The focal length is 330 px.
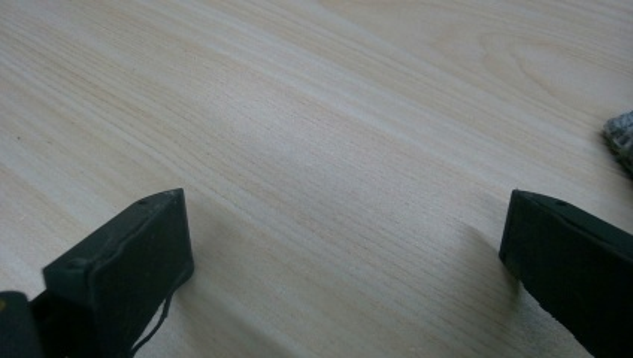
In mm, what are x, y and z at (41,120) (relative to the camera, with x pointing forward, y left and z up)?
(119, 102, 22)

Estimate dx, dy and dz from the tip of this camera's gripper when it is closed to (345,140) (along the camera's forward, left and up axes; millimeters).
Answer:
(3, -2, 20)

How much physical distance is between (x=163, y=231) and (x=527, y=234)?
0.273 ft

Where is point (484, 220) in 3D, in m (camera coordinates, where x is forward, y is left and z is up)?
(0.102, -0.053, -0.013)

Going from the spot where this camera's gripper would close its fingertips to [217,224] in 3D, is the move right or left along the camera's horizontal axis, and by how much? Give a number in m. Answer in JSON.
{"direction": "left", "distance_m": 0.040}

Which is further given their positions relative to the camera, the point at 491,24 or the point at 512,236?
the point at 491,24

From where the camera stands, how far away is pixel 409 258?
9.7 cm

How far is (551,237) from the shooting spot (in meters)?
0.069

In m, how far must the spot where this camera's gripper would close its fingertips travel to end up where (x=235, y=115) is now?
0.050

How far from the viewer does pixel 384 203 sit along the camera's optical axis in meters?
0.105

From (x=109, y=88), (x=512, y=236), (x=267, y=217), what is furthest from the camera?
(x=109, y=88)

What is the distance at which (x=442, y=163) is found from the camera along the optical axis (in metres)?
0.112

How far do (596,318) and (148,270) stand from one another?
8.7 cm

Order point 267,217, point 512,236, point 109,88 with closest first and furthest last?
point 512,236 → point 267,217 → point 109,88

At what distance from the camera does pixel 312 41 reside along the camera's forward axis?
5.45 inches

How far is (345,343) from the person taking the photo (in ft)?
0.283

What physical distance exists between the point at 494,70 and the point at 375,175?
0.071 m

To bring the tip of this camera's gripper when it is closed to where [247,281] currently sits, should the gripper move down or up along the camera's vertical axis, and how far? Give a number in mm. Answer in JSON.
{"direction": "down", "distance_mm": 23}

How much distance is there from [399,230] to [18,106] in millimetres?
146

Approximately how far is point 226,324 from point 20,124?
10.7 cm

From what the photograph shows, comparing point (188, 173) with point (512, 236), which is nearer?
point (512, 236)

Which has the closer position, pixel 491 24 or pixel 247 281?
pixel 247 281

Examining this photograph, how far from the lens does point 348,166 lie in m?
0.111

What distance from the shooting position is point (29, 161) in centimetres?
11.1

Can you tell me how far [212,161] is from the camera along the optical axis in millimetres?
111

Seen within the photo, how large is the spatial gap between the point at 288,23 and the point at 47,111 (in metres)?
0.102

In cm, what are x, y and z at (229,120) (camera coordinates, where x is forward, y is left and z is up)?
(11.9, 3.2, 2.2)
